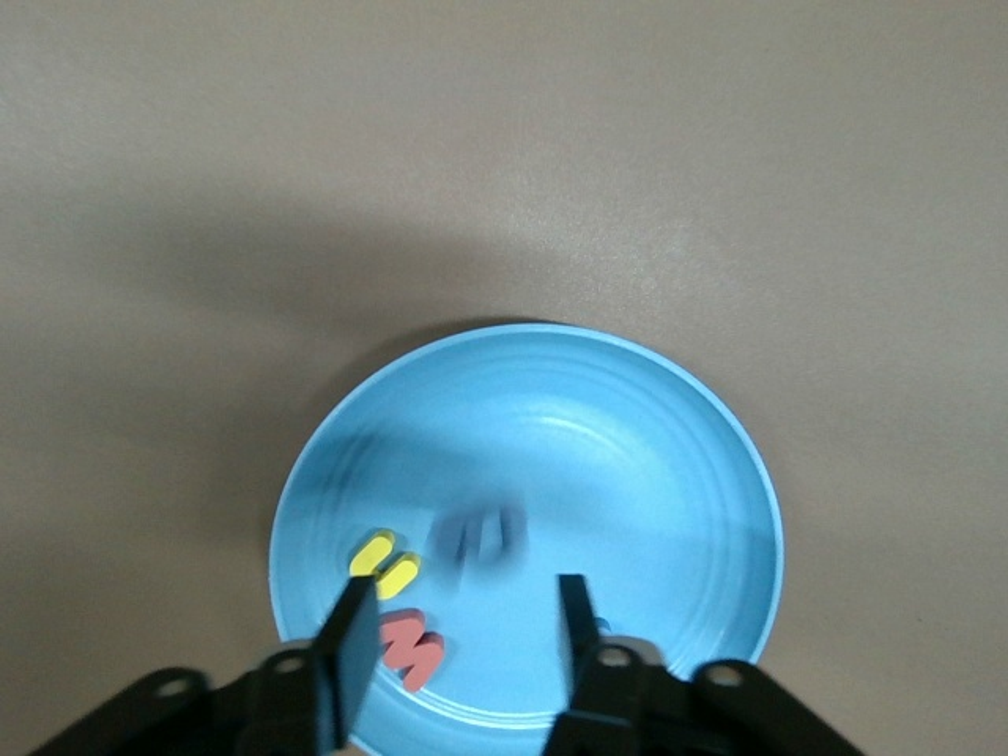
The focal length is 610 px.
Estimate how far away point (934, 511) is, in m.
0.26
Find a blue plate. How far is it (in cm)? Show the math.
Position in the image: (523, 455)
Edges: (281, 635), (747, 436)
Apparent span = √((747 − 281)² + (635 − 436)²) = 507 px
Real span ≈ 19.1 cm
Distance = focal length × real span ÷ apparent span = 610 × 19.1 ÷ 507 = 23.0 cm
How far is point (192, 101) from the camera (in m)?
0.22
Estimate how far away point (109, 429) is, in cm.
23.7
